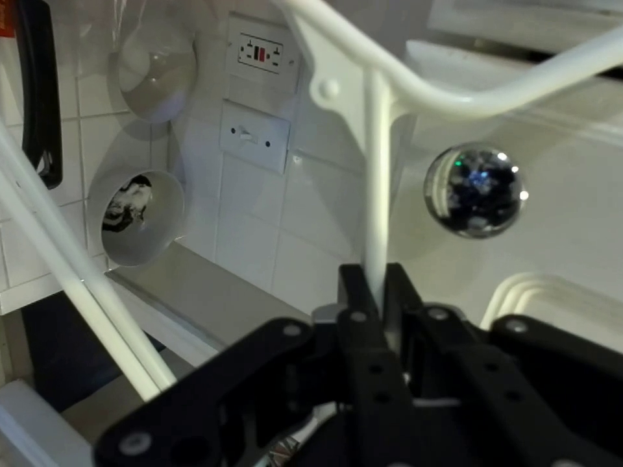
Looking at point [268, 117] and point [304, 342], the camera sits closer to point [304, 342].
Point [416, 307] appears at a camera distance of 136mm.
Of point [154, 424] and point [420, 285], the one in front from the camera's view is point [154, 424].
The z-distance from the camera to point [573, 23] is 152mm.
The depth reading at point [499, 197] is 150mm.
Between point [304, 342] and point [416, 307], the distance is 38mm.
